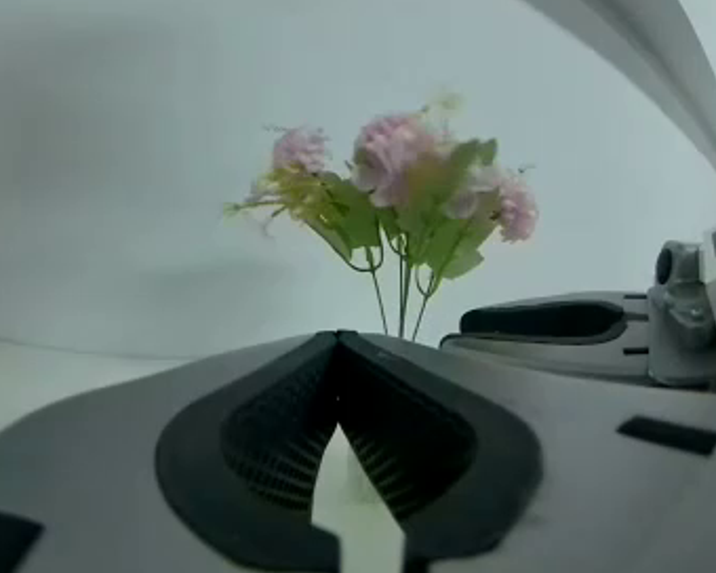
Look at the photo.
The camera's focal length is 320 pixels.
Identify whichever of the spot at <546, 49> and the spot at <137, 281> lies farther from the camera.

the spot at <546, 49>

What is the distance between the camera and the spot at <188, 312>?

295 millimeters

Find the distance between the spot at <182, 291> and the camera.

284 millimeters

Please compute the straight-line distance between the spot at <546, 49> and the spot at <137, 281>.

675 millimeters

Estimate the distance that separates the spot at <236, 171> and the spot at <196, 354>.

193 millimeters

